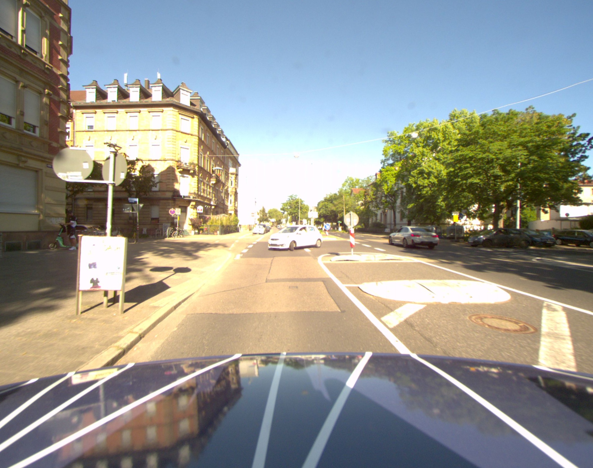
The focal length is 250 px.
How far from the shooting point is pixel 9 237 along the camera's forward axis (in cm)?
964

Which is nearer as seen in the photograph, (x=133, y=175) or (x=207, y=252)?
(x=207, y=252)

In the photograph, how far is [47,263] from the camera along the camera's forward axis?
8.30m

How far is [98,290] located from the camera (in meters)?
3.88

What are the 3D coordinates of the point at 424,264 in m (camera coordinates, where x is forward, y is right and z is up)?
(10.61, 5.14, -1.24)

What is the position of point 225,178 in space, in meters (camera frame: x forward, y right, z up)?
(46.35, -13.45, 10.47)

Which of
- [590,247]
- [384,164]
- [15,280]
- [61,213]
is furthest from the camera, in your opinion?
[384,164]

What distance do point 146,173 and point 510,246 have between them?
33.2 m

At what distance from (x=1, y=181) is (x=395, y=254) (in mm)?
18137

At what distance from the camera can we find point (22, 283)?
5775 mm

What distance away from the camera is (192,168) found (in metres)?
29.8

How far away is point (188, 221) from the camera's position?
1220 inches

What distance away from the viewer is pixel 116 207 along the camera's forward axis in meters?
29.2

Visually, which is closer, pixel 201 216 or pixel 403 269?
pixel 403 269

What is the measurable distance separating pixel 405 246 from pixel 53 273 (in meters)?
17.2

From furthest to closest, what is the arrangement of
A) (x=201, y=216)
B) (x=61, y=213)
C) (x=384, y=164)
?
(x=384, y=164) → (x=201, y=216) → (x=61, y=213)

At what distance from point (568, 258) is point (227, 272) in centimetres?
1801

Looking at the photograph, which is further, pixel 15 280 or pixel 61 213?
pixel 61 213

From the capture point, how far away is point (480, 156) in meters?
21.9

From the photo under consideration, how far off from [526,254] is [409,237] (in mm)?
7015

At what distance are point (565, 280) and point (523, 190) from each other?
1821cm

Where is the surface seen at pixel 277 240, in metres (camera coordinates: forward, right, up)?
(14.31, -1.17, -0.34)

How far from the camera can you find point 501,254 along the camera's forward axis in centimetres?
1563
